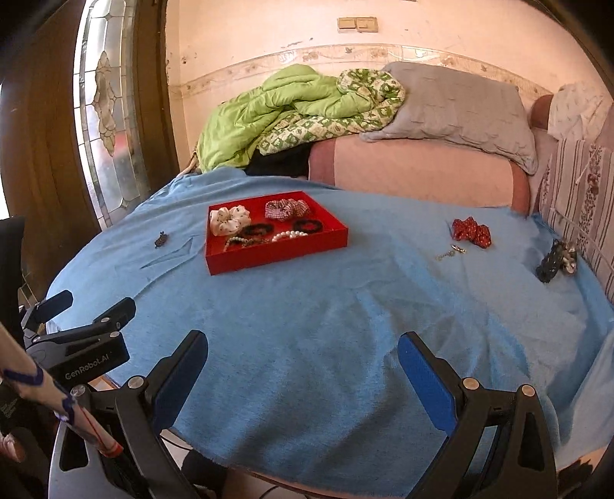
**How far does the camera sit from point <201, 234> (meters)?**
0.468 m, roughly.

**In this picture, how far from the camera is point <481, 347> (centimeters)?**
That's 19.7 cm.

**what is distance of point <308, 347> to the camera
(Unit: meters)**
Its depth is about 0.230 m.

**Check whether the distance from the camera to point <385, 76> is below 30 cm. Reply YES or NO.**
NO

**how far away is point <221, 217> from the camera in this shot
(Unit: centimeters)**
Around 45.3 cm.

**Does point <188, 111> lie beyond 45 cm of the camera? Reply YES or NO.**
YES

